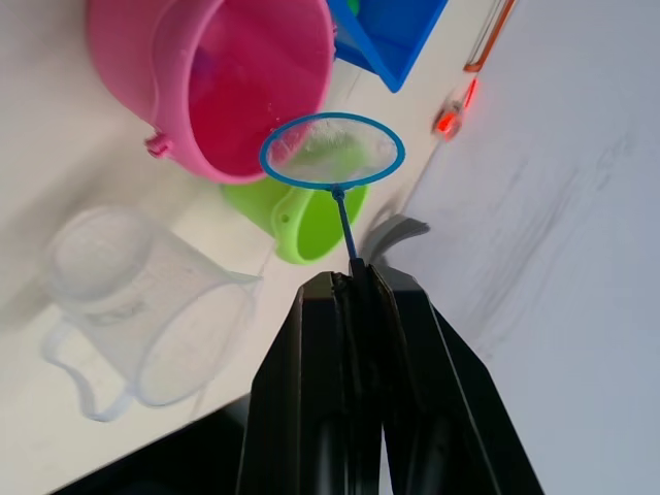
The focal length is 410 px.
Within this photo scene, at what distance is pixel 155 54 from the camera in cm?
16.6

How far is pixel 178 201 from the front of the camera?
29.9cm

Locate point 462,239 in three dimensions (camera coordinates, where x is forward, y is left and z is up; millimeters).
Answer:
(762, -250, 9)

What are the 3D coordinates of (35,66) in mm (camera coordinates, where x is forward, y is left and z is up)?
(184, 136, 82)

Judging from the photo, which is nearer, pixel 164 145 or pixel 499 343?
pixel 164 145

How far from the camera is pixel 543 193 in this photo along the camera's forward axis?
0.70m

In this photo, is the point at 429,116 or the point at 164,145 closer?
the point at 164,145

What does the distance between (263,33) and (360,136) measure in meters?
0.08

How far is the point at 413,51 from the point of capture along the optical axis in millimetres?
329

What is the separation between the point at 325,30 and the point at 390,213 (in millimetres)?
509

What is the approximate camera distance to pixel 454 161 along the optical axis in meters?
0.77

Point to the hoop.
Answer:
(332, 150)

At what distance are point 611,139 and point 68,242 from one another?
0.77 m

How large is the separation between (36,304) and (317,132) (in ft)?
0.65

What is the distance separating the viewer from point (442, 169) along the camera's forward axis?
30.69 inches

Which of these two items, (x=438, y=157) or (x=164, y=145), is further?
(x=438, y=157)

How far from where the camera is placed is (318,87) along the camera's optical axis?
22.8cm

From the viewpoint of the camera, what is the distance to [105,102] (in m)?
0.22
